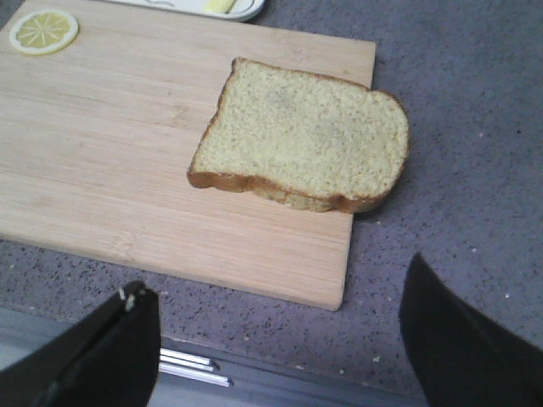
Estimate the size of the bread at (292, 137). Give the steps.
True size ≈ 13.9 cm
Endpoints: (210, 120), (404, 161)
Apparent size = √((404 − 210)² + (161 − 120)²) = 198 px
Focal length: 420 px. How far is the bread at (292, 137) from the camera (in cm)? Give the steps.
Distance from the camera = focal length × true size ÷ apparent size = 420 × 13.9 ÷ 198 = 29.5 cm
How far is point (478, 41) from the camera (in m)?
0.397
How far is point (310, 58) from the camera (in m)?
0.360
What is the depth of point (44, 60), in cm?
35.6
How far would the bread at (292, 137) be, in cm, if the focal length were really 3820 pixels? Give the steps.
Distance from the camera = focal length × true size ÷ apparent size = 3820 × 13.9 ÷ 198 = 268.2 cm
